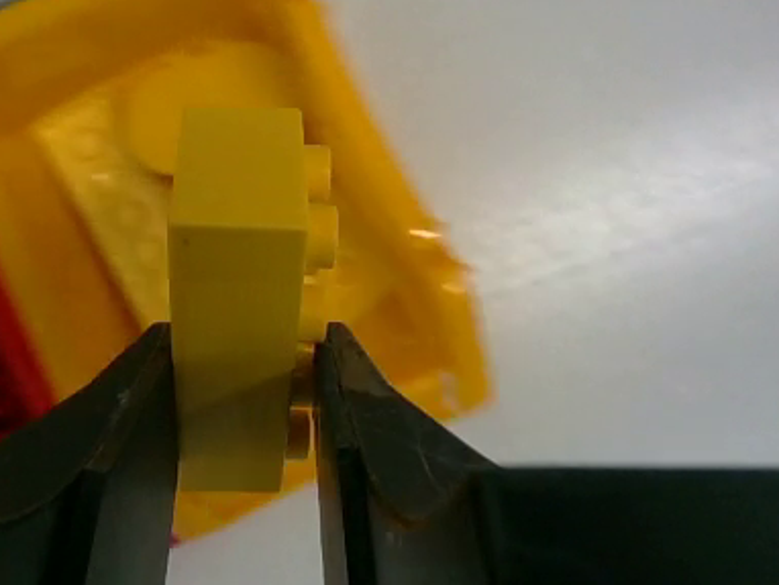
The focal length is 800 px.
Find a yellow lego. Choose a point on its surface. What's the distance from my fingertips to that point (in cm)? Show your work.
Where the fingertips would meet: pixel (245, 337), depth: about 14.9 cm
Yellow lego: pixel (251, 227), depth: about 10.8 cm
Forward = object depth - fingertip depth = 10.8 - 14.9 = -4.1 cm
Right of the fingertips: about 0.2 cm
Down from the fingertips: about -1.9 cm
Total distance = sqrt(forward^2 + right^2 + down^2) = sqrt((-4.1)^2 + 0.2^2 + (-1.9)^2) = 4.5 cm
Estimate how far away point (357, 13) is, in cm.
30.3
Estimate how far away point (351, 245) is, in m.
0.283
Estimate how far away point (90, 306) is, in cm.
27.2
